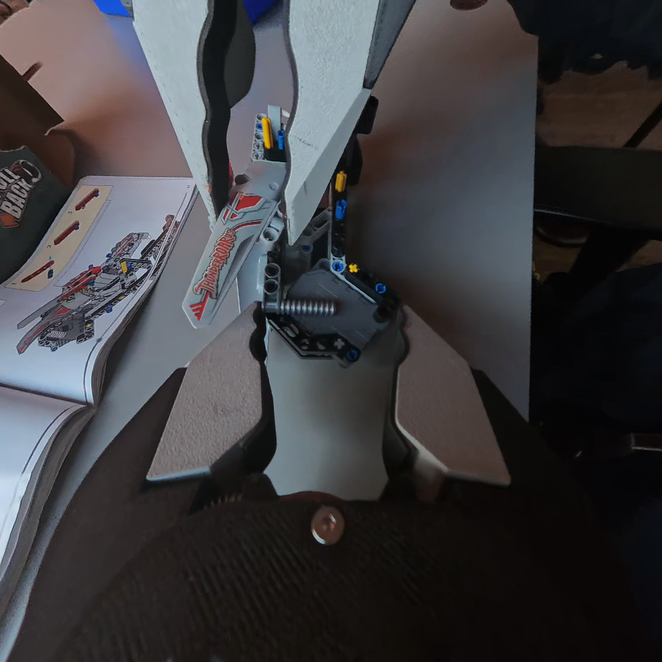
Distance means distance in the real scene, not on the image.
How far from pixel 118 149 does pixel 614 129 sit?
5.473 ft

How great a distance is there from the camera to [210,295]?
0.108m

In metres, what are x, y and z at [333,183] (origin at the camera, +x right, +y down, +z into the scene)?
(0.002, -0.079, 0.149)

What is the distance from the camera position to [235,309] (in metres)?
0.187

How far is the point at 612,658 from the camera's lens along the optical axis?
3.9cm

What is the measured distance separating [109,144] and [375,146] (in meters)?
0.264

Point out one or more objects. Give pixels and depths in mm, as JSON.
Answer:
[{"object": "dark grey motor block", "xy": [322, 315], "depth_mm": 132}, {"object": "long grey panel", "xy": [222, 265], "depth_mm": 112}]

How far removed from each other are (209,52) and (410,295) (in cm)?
13.9

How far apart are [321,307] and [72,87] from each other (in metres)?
0.461

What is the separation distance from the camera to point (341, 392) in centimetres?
15.7

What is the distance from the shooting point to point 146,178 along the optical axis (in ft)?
0.819

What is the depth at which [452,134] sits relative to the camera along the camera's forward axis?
0.712 feet

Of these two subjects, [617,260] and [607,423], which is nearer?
[607,423]

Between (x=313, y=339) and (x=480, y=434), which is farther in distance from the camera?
(x=313, y=339)

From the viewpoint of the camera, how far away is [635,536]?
13.2cm

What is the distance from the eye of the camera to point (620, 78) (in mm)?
1182

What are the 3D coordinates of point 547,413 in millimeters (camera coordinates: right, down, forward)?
(146, 56, 188)

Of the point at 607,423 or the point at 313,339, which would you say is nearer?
the point at 313,339
